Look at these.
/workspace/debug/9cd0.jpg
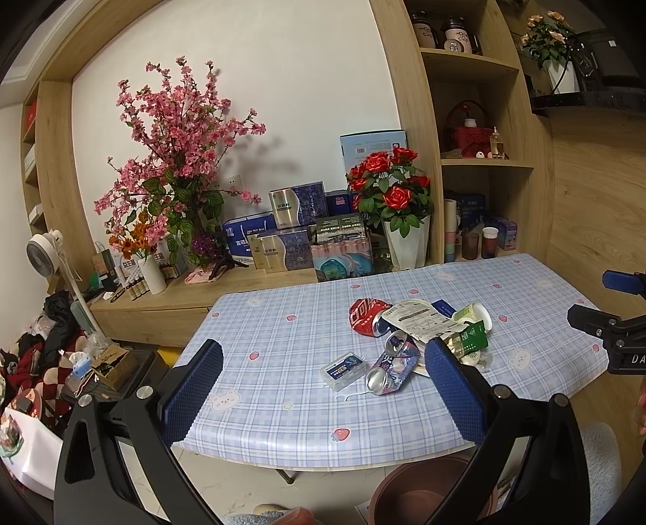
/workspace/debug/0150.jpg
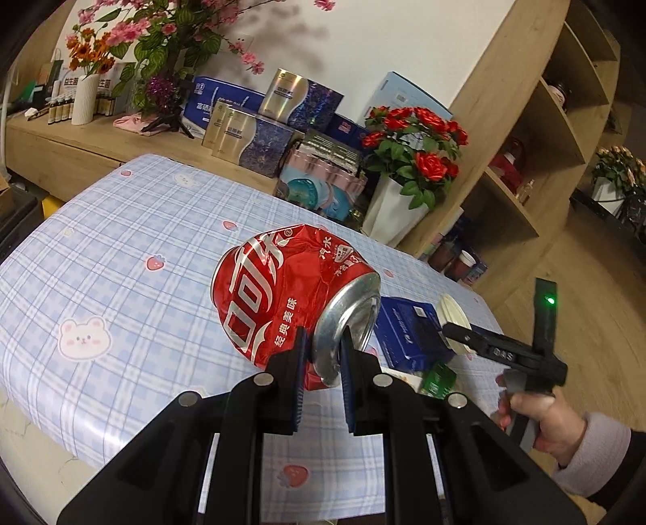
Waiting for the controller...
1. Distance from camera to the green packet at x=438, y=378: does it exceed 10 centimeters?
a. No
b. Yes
b.
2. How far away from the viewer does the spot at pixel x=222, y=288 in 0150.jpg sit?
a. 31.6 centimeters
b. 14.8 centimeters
b.
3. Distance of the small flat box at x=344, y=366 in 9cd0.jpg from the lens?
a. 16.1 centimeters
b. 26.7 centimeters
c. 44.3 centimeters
c.
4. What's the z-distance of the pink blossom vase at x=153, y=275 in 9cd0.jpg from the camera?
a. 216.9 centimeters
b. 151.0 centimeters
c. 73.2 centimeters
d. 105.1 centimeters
d.
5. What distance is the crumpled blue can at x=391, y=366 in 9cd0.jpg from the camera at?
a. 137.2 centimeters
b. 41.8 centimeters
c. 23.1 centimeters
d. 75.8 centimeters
b.
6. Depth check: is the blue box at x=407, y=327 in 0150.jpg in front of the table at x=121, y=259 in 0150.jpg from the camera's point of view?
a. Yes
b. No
b.
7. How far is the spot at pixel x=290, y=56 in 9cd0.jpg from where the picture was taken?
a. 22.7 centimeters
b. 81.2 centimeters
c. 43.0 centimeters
b.
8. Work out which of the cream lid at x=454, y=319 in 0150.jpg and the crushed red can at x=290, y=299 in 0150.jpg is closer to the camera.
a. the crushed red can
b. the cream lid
a.
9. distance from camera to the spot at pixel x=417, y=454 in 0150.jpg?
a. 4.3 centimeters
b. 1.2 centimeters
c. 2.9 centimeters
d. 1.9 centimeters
a.
